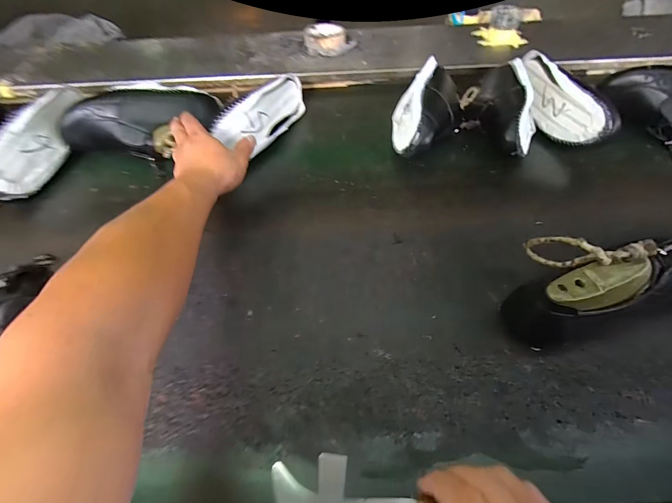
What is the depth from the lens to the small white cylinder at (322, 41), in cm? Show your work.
Edge pixels: (303, 38), (346, 38)
True size parallel to the image plane ≈ 9.3 cm
Size in the image = 346 - 303 = 43 px
Focal length ≈ 330 px
Distance from the camera = focal length × true size / size in the image = 330 × 9.3 / 43 = 71.4 cm
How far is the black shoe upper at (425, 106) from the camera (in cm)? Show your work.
Edge pixels: (451, 78), (395, 152)
True size parallel to the image plane ≈ 15.2 cm
Size in the image = √((451 - 395)² + (152 - 78)²) = 93 px
Distance from the camera = focal length × true size / size in the image = 330 × 15.2 / 93 = 53.9 cm
